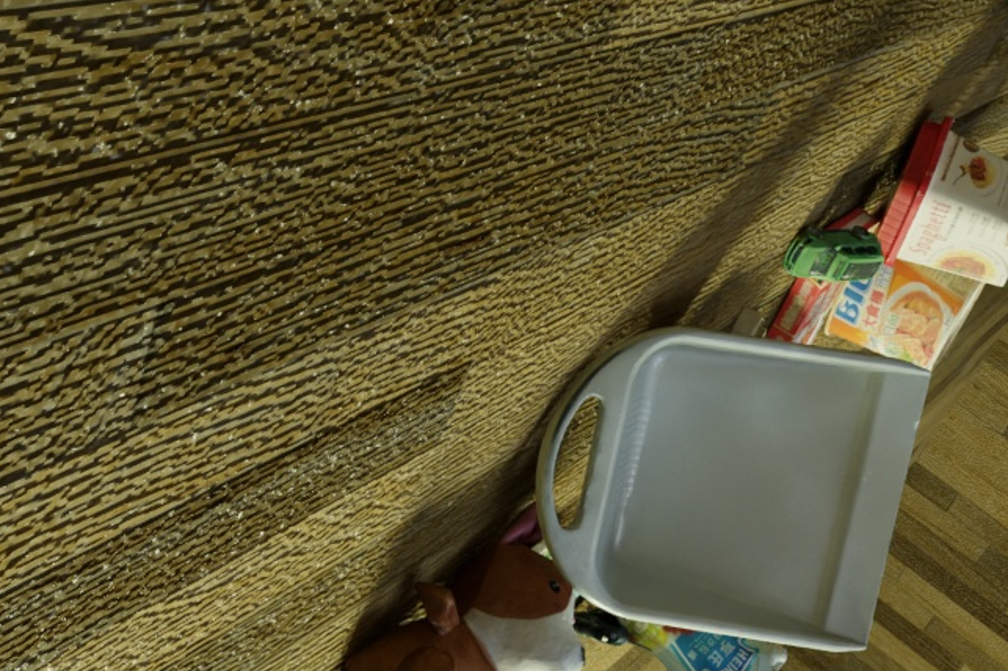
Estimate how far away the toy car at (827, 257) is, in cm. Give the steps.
Edges: (783, 258), (882, 253)
True size ≈ 8.2 cm
Size in the image = √((882 - 783)² + (258 - 253)²) = 99 px
Focal length ≈ 1440 px
Depth = focal length × true size / size in the image = 1440 × 8.2 / 99 = 119.3 cm
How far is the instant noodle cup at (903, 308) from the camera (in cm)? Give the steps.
Edges: (841, 287), (960, 327)
True size ≈ 12.3 cm
Size in the image = √((960 - 841)² + (327 - 287)²) = 126 px
Depth = focal length × true size / size in the image = 1440 × 12.3 / 126 = 140.6 cm
